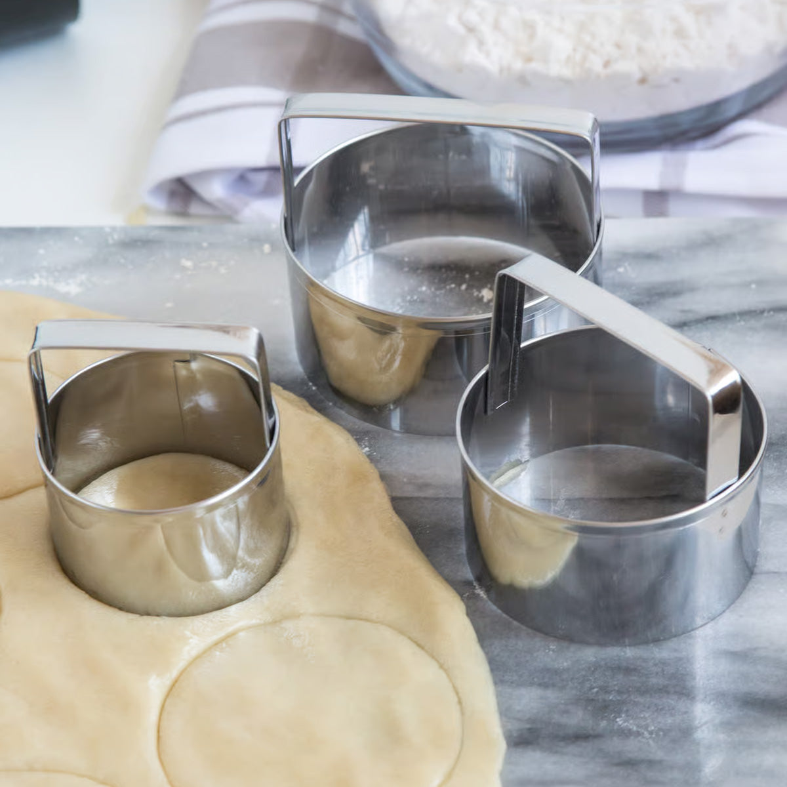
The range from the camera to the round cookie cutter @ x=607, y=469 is 48.1 cm.
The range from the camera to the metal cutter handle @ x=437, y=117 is 48.3 cm.
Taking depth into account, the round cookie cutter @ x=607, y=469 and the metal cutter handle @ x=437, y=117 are 10.5 cm apart.
